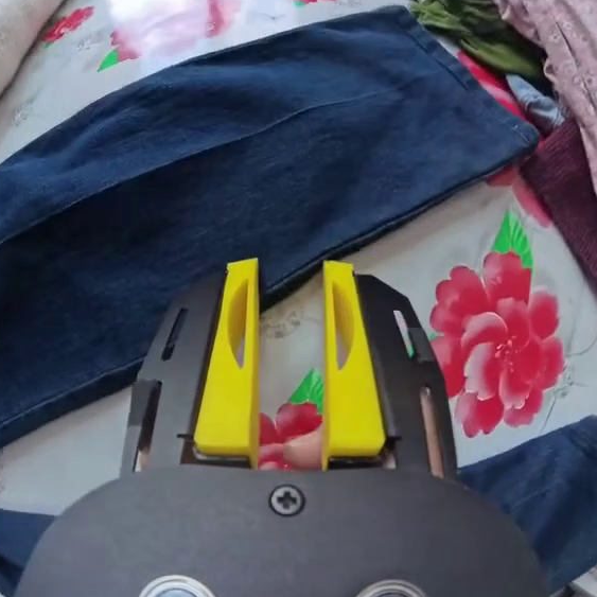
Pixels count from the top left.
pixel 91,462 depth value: 169 mm
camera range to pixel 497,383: 193 mm
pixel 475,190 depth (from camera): 209 mm
